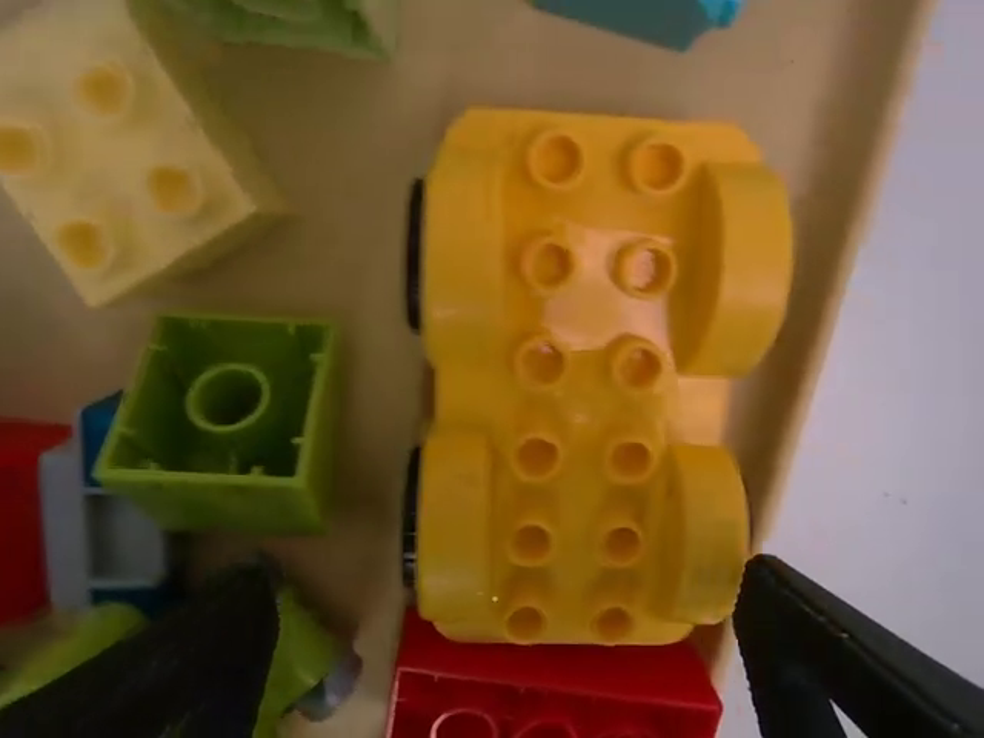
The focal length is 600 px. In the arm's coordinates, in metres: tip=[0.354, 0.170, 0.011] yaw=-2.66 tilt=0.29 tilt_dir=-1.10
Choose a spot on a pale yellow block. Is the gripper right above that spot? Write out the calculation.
Pale yellow block: pixel (131, 152)
Going straight down, the gripper lands at: (508, 573)
Gap right in the image ≈ -0.058 m
Gap up in the image ≈ 0.069 m
Image right, in the arm's axes = (cos(yaw), sin(yaw)) = (cos(-2.66), sin(-2.66)) = (-0.886, -0.463)
Image up, in the arm's axes = (-sin(yaw), cos(yaw)) = (0.463, -0.886)
Move = gap right × image right + gap up × image up = -0.058 × (-0.886, -0.463) + 0.069 × (0.463, -0.886) = (0.083, -0.034) m
Target = tip + move = (0.354, 0.170) + (0.083, -0.034) = (0.437, 0.136) m
Length of the move = √(0.083² + (-0.034)²) = 0.090 m
Lined up (within 0.02 m)? 0.090 ≥ 0.02, so no
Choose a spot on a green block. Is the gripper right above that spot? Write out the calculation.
Green block: pixel (225, 425)
Going straight down, the gripper lands at: (508, 573)
Gap right in the image ≈ -0.050 m
Gap up in the image ≈ 0.024 m
Image right, in the arm's axes = (cos(yaw), sin(yaw)) = (cos(-2.66), sin(-2.66)) = (-0.886, -0.463)
Image up, in the arm's axes = (-sin(yaw), cos(yaw)) = (0.463, -0.886)
Move = gap right × image right + gap up × image up = -0.050 × (-0.886, -0.463) + 0.024 × (0.463, -0.886) = (0.055, 0.002) m
Target = tip + move = (0.354, 0.170) + (0.055, 0.002) = (0.409, 0.172) m
Length of the move = √(0.055² + 0.002²) = 0.055 m
Lined up (within 0.02 m)? 0.055 ≥ 0.02, so no
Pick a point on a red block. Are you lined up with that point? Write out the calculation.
Red block: pixel (554, 692)
Going straight down, the gripper lands at: (508, 573)
Gap right in the image ≈ 0.008 m
Gap up in the image ≈ -0.029 m
Image right, in the arm's axes = (cos(yaw), sin(yaw)) = (cos(-2.66), sin(-2.66)) = (-0.886, -0.463)
Image up, in the arm's axes = (-sin(yaw), cos(yaw)) = (0.463, -0.886)
Move = gap right × image right + gap up × image up = 0.008 × (-0.886, -0.463) + (-0.029) × (0.463, -0.886) = (-0.021, 0.022) m
Target = tip + move = (0.354, 0.170) + (-0.021, 0.022) = (0.333, 0.192) m
Length of the move = √((-0.021)² + 0.022²) = 0.030 m
Lined up (within 0.02 m)? 0.030 ≥ 0.02, so no
